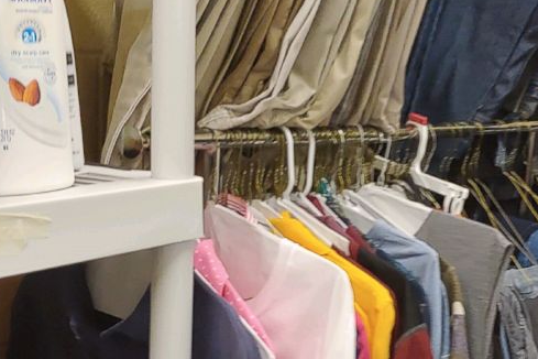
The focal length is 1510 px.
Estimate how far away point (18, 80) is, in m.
1.924
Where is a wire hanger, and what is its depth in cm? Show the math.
Location: (492, 202)
Endpoints: (467, 152), (525, 263)
Size in pixels = sqrt((525 - 467)^2 + (263 - 152)^2) = 125 px
Real size ≈ 24.7 cm
Depth = focal length * real size / size in pixels = 1510 * 24.7 / 125 = 298.4 cm
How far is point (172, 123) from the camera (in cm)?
205.2
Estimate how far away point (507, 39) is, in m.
2.853
